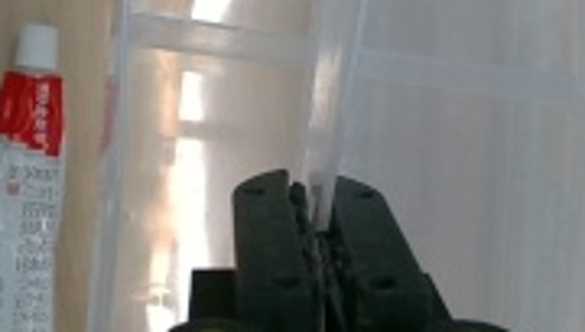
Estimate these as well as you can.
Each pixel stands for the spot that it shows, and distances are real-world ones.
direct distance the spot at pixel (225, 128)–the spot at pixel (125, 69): 4.7cm
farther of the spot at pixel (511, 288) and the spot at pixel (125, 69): The spot at pixel (511, 288)
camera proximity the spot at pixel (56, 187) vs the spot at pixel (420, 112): The spot at pixel (56, 187)
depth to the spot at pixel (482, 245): 31.2cm
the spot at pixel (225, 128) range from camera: 29.0cm
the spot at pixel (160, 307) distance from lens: 28.0cm
